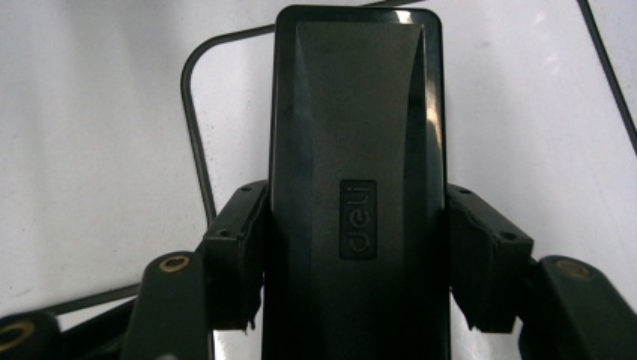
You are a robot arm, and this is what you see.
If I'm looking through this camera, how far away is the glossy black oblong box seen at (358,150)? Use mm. 80 millimeters
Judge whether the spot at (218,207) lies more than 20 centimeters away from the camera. no
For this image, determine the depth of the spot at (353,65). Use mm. 82 millimeters
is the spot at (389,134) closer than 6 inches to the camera yes
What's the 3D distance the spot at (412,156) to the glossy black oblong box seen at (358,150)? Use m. 0.013 meters
